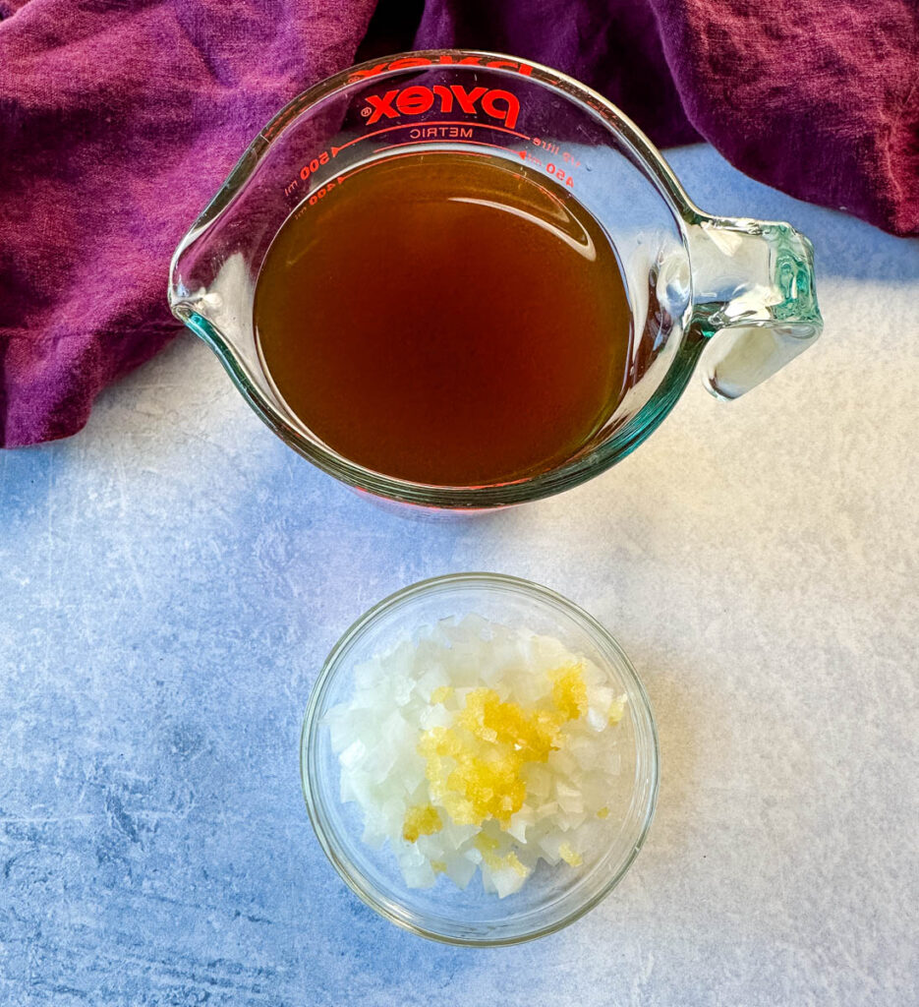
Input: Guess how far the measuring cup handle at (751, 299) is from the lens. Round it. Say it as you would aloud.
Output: Thirty-eight centimetres.
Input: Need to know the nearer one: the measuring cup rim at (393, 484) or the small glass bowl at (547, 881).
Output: The measuring cup rim.
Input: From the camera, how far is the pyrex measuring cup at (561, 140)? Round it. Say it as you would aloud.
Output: Forty-two centimetres.
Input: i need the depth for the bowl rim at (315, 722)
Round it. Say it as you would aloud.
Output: Forty-five centimetres.
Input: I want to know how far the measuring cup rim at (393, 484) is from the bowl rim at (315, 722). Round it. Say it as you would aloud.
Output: Eleven centimetres.
